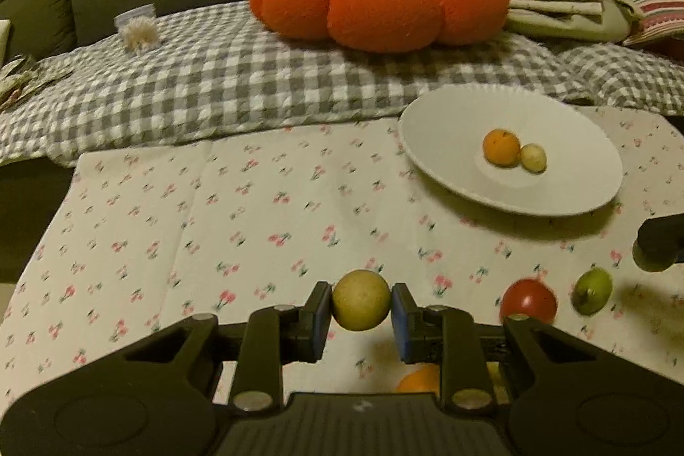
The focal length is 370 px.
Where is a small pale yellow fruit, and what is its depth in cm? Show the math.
Pixel: (362, 297)
Edge pixels: (361, 269), (361, 330)
Span in pixels = 330 − 269 = 61 px
Actual span ≈ 2.5 cm
Depth = focal length × actual span ÷ span in pixels = 370 × 2.5 ÷ 61 = 15.2 cm
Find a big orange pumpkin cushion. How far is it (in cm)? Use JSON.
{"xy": [373, 4], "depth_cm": 35.5}
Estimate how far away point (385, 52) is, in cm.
39.9
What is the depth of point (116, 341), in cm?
21.3
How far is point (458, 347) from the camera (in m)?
0.082
